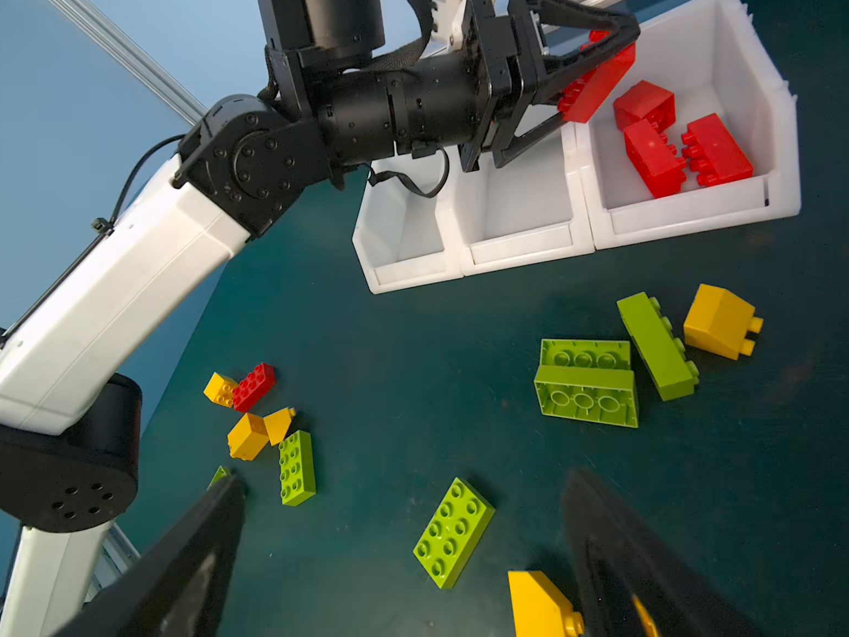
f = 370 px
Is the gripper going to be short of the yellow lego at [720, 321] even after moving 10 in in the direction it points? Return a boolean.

false

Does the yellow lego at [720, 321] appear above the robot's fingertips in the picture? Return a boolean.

True.

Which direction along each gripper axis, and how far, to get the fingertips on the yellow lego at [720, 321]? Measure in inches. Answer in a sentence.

Move 8.4 in right, 1.3 in down and 5.8 in forward.

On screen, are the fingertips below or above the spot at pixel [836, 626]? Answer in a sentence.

In the picture, the fingertips are above the spot at pixel [836, 626].

